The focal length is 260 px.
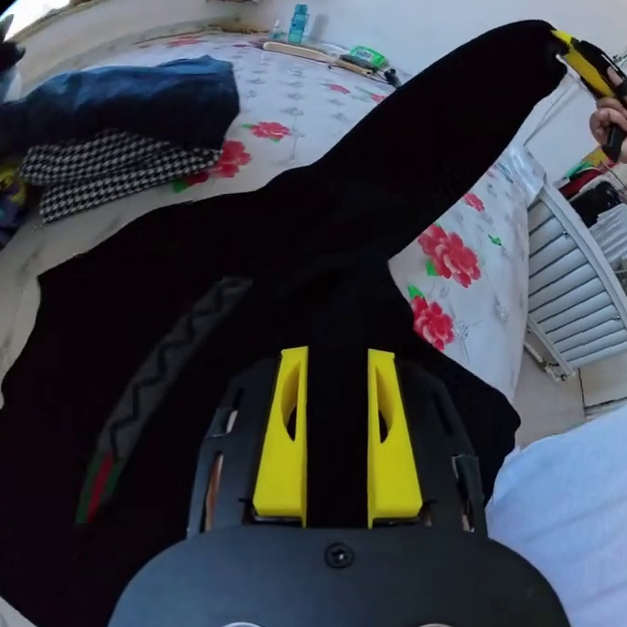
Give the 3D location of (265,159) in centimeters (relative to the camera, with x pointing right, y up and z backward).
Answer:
(-8.4, 25.3, -39.7)

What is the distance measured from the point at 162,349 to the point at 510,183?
3.701 ft

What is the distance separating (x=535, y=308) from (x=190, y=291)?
1831 millimetres

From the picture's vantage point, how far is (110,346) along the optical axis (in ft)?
0.677

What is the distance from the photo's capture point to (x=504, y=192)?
668 millimetres

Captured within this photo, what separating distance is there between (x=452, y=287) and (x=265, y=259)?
0.896 feet

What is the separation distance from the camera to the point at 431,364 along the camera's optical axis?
0.274m

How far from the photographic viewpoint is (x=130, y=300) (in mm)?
230

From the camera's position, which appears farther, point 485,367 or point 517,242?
point 517,242

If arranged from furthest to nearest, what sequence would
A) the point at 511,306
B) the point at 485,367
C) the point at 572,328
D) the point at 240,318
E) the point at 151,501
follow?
the point at 572,328 → the point at 511,306 → the point at 485,367 → the point at 240,318 → the point at 151,501

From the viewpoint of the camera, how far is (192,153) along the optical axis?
0.310 meters

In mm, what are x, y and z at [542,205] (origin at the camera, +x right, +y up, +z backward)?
(1098, 588, -937)

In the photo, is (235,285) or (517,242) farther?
(517,242)

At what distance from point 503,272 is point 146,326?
0.570 metres

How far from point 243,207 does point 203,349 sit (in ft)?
0.596

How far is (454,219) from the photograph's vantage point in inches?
18.11

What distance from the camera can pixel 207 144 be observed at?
27.1 centimetres

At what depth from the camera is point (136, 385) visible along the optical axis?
0.198 m

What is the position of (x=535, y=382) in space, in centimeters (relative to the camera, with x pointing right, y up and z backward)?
(162.1, -45.9, -143.8)

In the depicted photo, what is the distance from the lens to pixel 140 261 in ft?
0.818

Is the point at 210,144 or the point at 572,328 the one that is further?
the point at 572,328

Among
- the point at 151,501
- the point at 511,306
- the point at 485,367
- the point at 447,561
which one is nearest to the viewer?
the point at 447,561

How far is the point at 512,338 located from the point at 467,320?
0.357 ft
